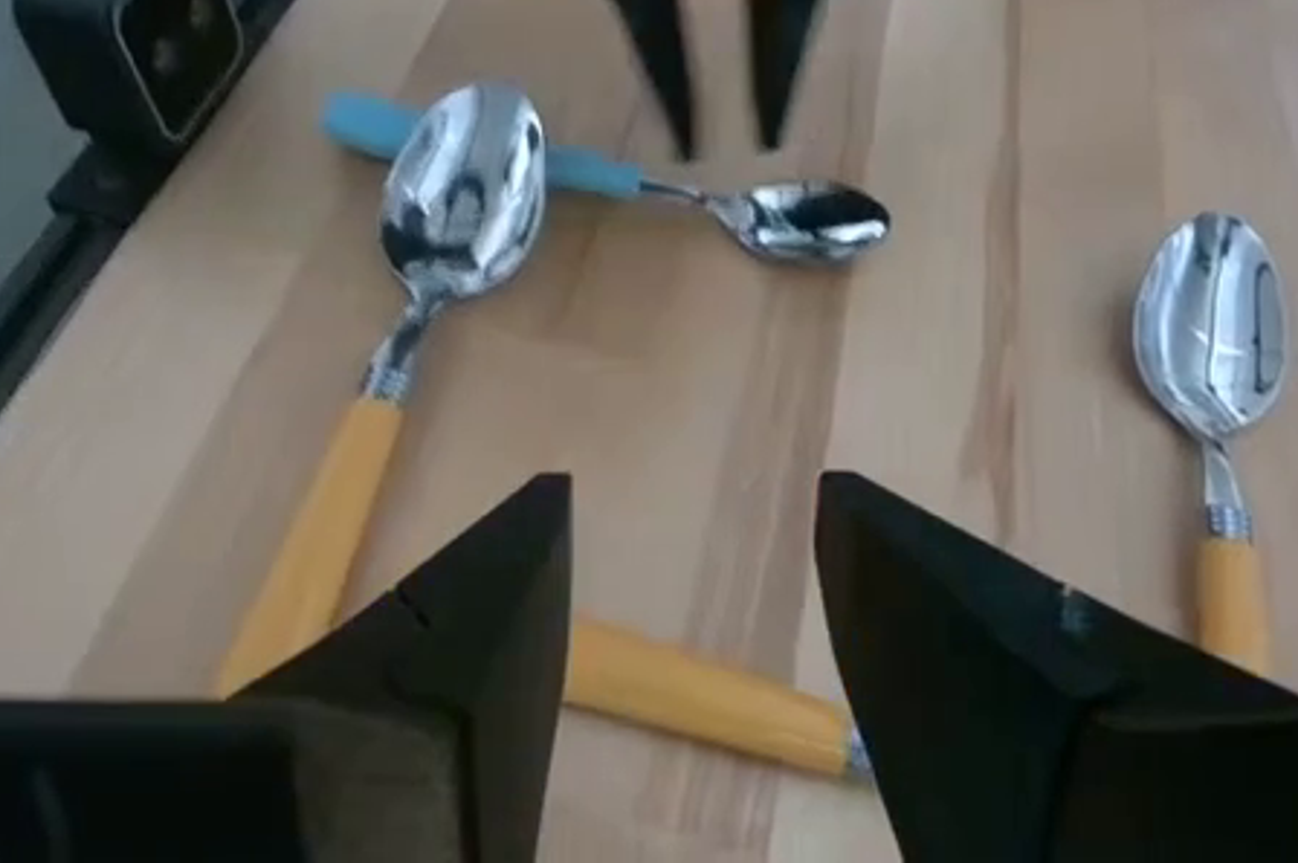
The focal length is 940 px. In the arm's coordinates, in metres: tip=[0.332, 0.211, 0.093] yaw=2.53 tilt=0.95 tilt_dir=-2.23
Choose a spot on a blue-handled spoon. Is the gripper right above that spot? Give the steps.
Blue-handled spoon: at (786, 212)
Where the gripper would land: (632, 685)
Error right in the picture ≈ 0.044 m
Error up in the picture ≈ 0.124 m
Picture right, in the arm's axes = (cos(yaw), sin(yaw)) = (cos(2.53), sin(2.53)) = (-0.819, 0.574)
Picture up, in the arm's axes = (-sin(yaw), cos(yaw)) = (-0.574, -0.819)
Move = error right × picture right + error up × picture up = 0.044 × (-0.819, 0.574) + 0.124 × (-0.574, -0.819) = (-0.107, -0.076) m
Target = tip + move = (0.332, 0.211) + (-0.107, -0.076) = (0.225, 0.135) m
Distance to move = √((-0.107)² + (-0.076)²) = 0.131 m
Lined up (within 0.02 m)? 0.131 ≥ 0.02, so no
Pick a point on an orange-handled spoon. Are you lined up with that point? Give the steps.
Orange-handled spoon: at (430, 256)
Where the gripper would land: (632, 685)
Error right in the picture ≈ -0.048 m
Error up in the picture ≈ 0.100 m
Picture right, in the arm's axes = (cos(yaw), sin(yaw)) = (cos(2.53), sin(2.53)) = (-0.819, 0.574)
Picture up, in the arm's axes = (-sin(yaw), cos(yaw)) = (-0.574, -0.819)
Move = error right × picture right + error up × picture up = -0.048 × (-0.819, 0.574) + 0.100 × (-0.574, -0.819) = (-0.018, -0.109) m
Target = tip + move = (0.332, 0.211) + (-0.018, -0.109) = (0.314, 0.102) m
Distance to move = √((-0.018)² + (-0.109)²) = 0.110 m
Lined up (within 0.02 m)? 0.110 ≥ 0.02, so no
